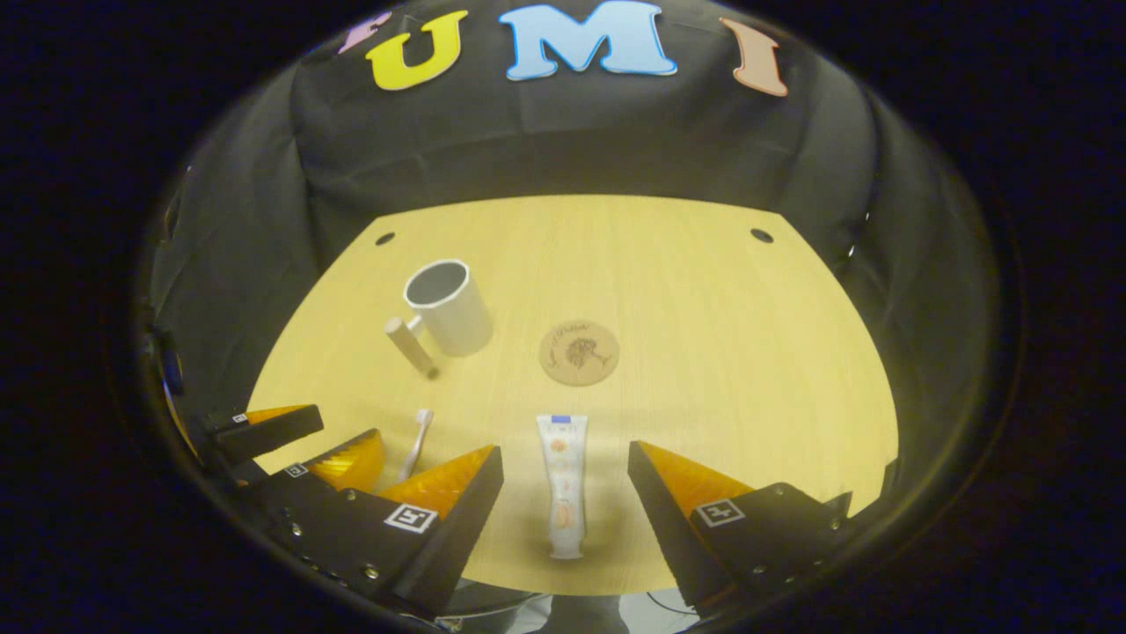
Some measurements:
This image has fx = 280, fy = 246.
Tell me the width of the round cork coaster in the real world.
About 92 mm across.
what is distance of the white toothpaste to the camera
Roughly 258 mm from the viewpoint.
